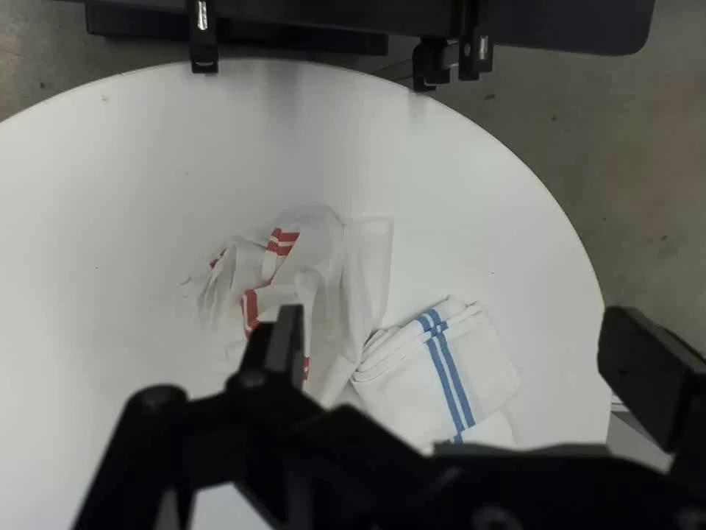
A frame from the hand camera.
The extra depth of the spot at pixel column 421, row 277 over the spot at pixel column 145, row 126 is 11 cm.
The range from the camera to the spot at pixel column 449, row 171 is 58 cm.
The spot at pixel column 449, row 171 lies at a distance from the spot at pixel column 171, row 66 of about 29 cm.
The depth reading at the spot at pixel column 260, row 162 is 53 cm.
